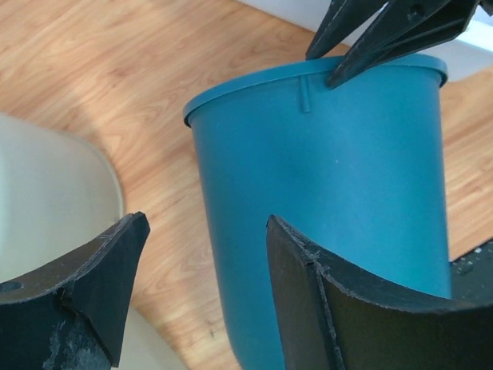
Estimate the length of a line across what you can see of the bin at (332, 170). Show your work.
Real size ≈ 19.6 cm
Edge pixels: (210, 232), (444, 184)
Apparent size = √((444 − 210)² + (232 − 184)²) = 239 px
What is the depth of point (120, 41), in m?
0.522
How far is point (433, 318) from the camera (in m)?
0.044
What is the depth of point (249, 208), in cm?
27.3
